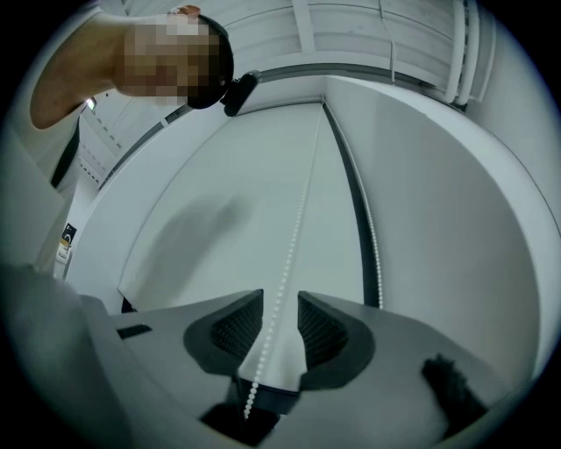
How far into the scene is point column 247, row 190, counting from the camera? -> 34.8 centimeters
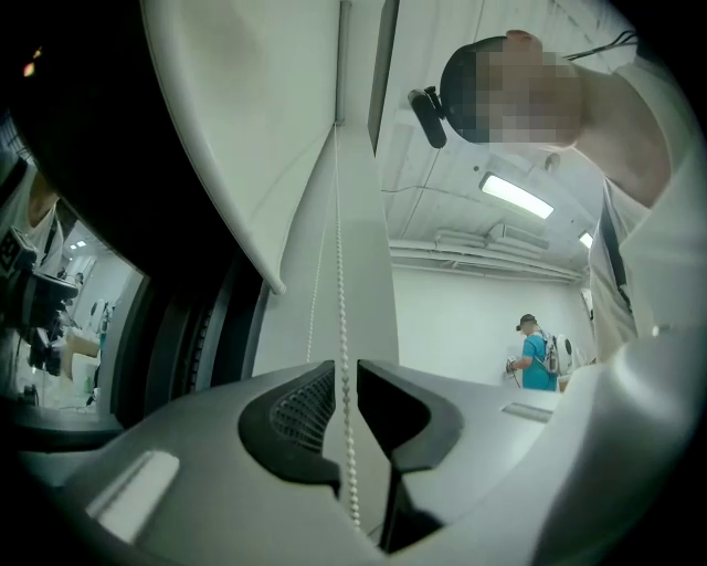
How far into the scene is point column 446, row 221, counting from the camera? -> 191.1 centimeters
